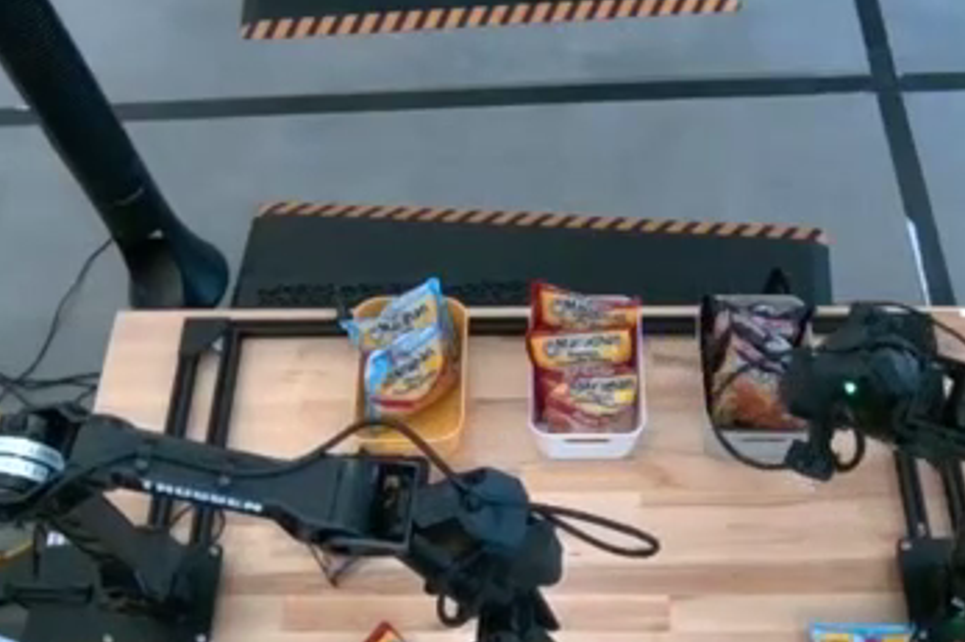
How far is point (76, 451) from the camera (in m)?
0.640
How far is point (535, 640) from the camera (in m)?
0.813
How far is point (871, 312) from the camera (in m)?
0.858
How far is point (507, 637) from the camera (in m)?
0.732
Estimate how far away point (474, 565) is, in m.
0.746
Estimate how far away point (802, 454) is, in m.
0.889
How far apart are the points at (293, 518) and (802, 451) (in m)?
0.500
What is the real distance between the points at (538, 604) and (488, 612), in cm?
7.3
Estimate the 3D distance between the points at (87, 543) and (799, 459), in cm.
67.9
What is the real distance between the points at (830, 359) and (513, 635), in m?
0.361
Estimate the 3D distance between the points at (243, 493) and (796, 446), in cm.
53.0
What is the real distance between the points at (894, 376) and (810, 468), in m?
0.169
